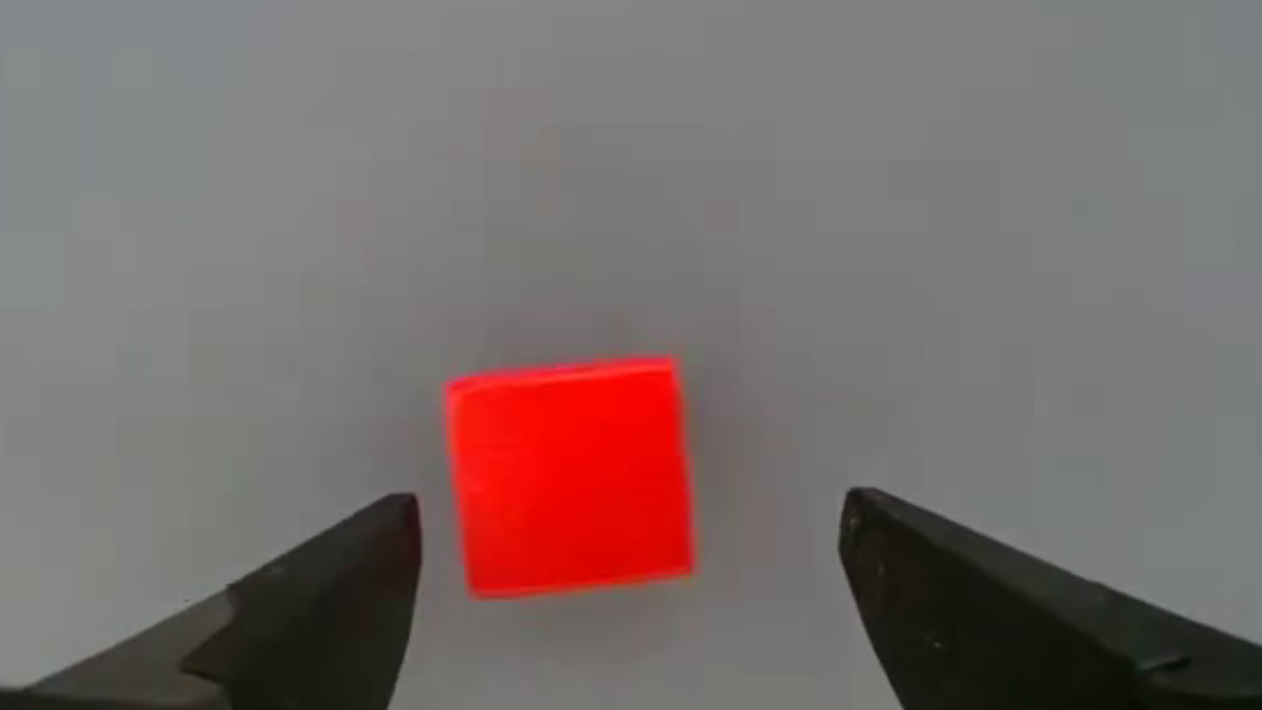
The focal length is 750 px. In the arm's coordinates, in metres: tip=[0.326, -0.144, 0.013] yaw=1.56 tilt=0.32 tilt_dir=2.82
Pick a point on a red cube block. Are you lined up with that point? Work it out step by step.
Red cube block: at (568, 476)
Spot straight below the gripper: (631, 528)
Offset right in the image ≈ -0.010 m
Offset up in the image ≈ 0.009 m
Image right, in the arm's axes = (cos(yaw), sin(yaw)) = (cos(1.56), sin(1.56)) = (0.011, 1.000)
Image up, in the arm's axes = (-sin(yaw), cos(yaw)) = (-1.000, 0.011)
Move = offset right · image right + offset up · image up = -0.010 · (0.011, 1.000) + 0.009 · (-1.000, 0.011) = (-0.009, -0.010) m
New position = tip + move = (0.326, -0.144) + (-0.009, -0.010) = (0.317, -0.154) m
Distance to move = √((-0.009)² + (-0.010)²) = 0.013 m
Lined up (within 0.02 m)? 0.013 < 0.02, so yes
